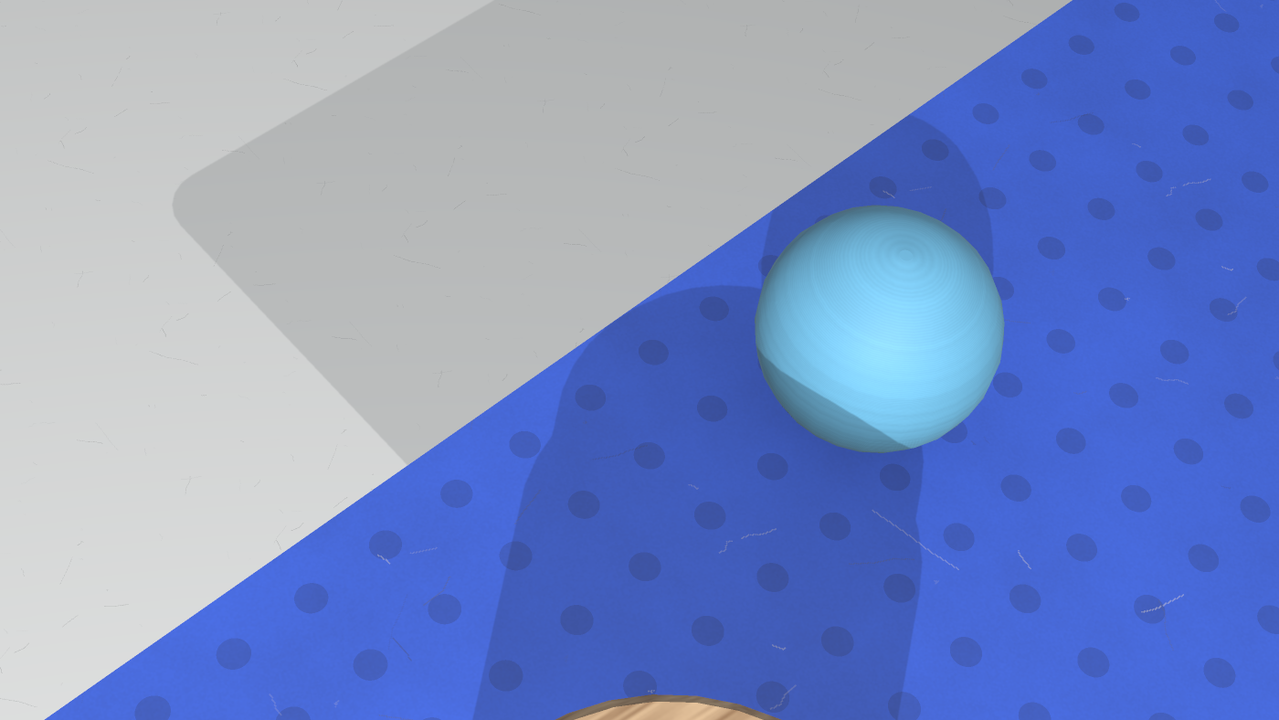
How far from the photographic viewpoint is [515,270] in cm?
132.2

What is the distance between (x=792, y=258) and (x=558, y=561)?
86mm

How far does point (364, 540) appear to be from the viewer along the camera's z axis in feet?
1.416

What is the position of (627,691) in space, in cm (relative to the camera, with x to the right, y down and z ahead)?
(-0.3, 7.2, 41.8)

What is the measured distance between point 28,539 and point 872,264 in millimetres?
872

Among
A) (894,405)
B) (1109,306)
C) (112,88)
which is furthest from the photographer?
(112,88)

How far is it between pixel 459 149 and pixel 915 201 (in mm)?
901

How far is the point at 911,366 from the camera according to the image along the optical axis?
1.368ft

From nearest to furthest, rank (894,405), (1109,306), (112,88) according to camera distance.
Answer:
(894,405), (1109,306), (112,88)

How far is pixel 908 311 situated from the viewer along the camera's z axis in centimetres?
41.6

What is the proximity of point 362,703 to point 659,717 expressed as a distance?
0.138 m

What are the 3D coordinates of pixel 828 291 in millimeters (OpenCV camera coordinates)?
(41, -15, 420)

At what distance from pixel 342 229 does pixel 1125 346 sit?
2.970 ft

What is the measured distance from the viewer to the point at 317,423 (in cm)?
123.8

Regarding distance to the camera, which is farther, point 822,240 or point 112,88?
point 112,88

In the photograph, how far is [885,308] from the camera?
416mm

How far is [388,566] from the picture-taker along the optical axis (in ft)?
1.406

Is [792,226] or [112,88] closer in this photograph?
[792,226]

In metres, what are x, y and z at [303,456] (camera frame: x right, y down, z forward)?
(-0.213, 0.061, 1.224)

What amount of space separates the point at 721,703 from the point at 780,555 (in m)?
0.150

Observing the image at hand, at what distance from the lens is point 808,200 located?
0.499 m

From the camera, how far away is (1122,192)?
512 mm

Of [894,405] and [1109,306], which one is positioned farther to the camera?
[1109,306]
